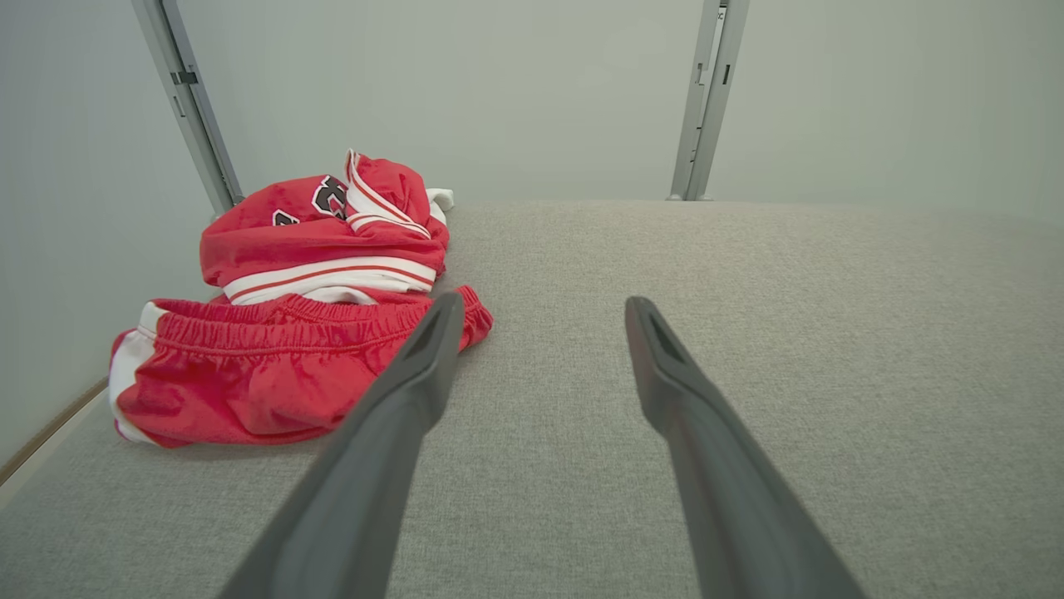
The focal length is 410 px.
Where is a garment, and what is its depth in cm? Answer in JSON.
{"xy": [253, 373], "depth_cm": 21.1}
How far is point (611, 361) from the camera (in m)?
0.277
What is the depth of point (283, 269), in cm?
29.0
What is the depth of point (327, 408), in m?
0.206
